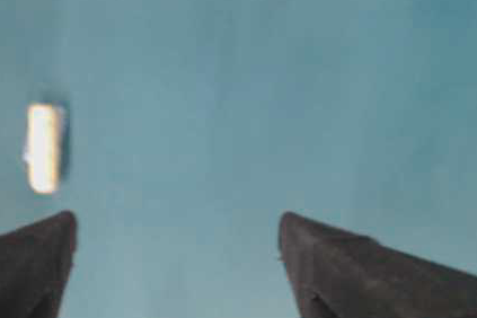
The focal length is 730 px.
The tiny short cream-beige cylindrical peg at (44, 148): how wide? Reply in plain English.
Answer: Probably around 1.0 cm.
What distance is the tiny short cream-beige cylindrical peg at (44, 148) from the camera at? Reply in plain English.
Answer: The depth is 22.0 cm.
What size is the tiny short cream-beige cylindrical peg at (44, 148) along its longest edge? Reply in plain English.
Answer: It measures roughly 2.7 cm.
